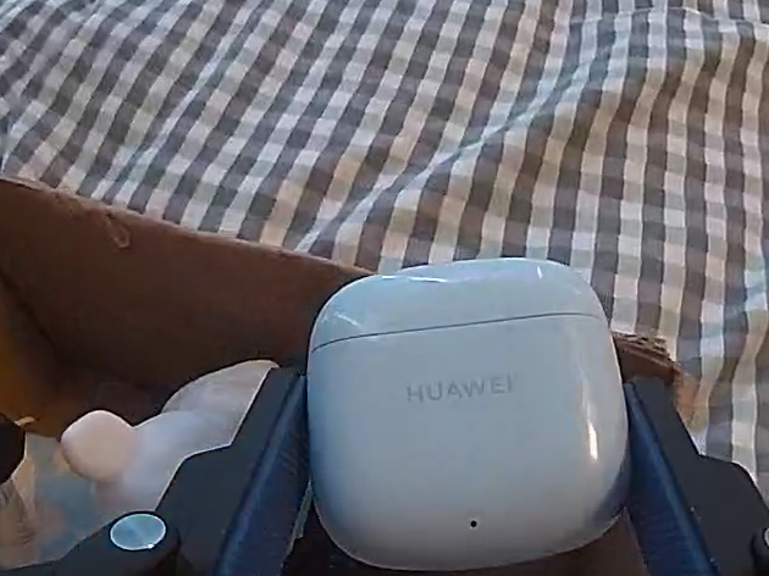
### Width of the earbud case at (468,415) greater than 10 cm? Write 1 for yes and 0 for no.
0

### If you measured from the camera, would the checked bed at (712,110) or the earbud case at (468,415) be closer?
Closer: the earbud case

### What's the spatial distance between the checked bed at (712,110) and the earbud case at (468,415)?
Straight line: 27.9 cm.

